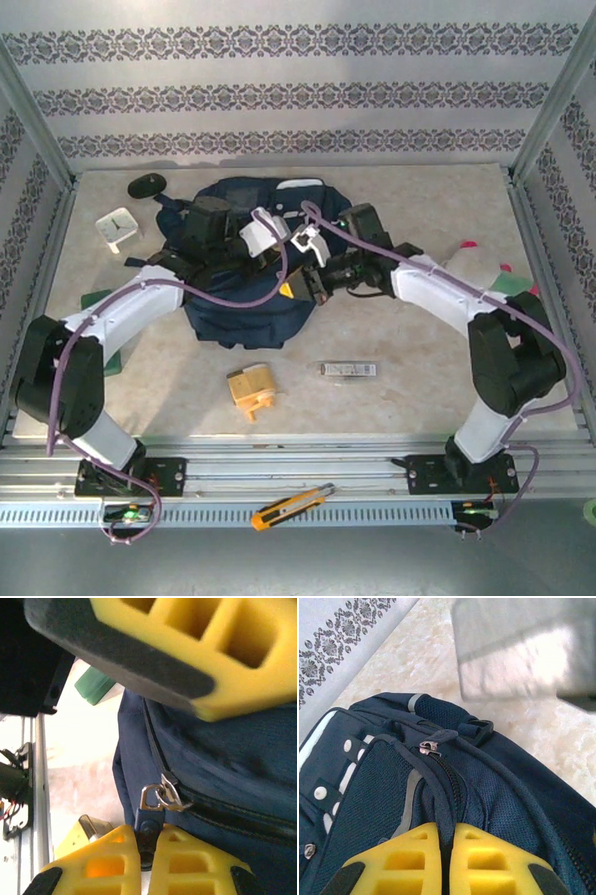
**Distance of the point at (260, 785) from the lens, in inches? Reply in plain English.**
Roughly 2.7 inches.

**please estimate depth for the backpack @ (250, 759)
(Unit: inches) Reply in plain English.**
It's roughly 2.8 inches from the lens.

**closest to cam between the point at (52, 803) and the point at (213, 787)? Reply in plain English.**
The point at (213, 787) sits closer.

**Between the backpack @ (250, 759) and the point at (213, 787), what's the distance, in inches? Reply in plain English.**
It comes to 0.6 inches.

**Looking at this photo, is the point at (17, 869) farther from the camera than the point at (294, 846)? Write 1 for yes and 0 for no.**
1

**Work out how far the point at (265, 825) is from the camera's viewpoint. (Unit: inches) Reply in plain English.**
It's about 2.8 inches away.

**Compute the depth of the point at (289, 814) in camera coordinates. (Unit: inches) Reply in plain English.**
2.7 inches or so.

